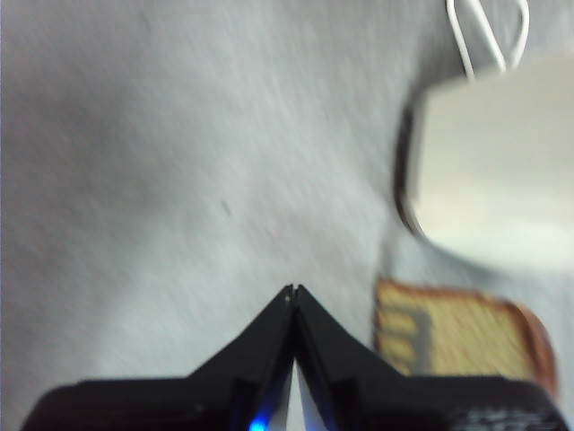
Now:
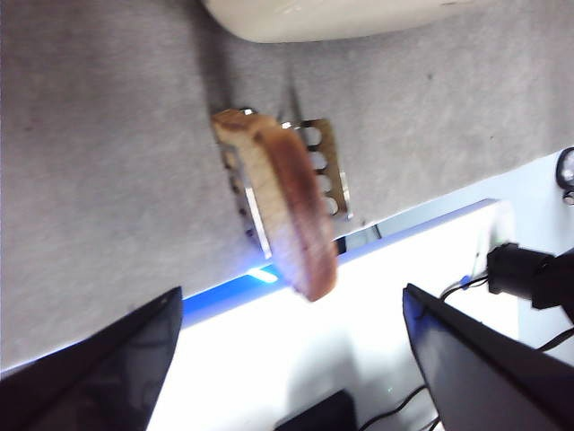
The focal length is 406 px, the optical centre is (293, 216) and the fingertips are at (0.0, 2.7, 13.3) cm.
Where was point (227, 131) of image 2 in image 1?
[414, 295]
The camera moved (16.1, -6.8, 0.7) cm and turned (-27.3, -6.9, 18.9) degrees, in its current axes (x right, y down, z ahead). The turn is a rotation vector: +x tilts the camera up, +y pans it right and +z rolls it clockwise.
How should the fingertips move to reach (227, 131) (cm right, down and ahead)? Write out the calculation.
Same point in image 1: (414, 295)
Lens distortion: small
With the camera's turn undone = (414, 295) rotated by (27.3, 6.9, -18.9) degrees = (464, 42)
Shift in x = 464 − 227 = 237 px
Pixels from centre = 464 − 293 = 171 px
Depth = (focal length × move right − pixels from centre × move ahead) / shift = (406 × 16.1 − 171 × 0.7) / 237 = (6536.6 − 119.7) / 237 = 6416.9 / 237 = 27.1 cm
Right of the camera = (x − centre x) × depth / focal length = (227 − 293) × 27.1 / 406 = -4.4 cm
Down from the camera = (y − centre y) × depth / focal length = (131 − 216) × 27.1 / 406 = -5.7 cm
Offset = (right, down, depth) − fingertips = (-4.4, -5.7, 27.1) − (0.0, 2.7, 13.3) = (-4.4, -8.4, 13.8) cm
Is that point where the fingertips would close? no
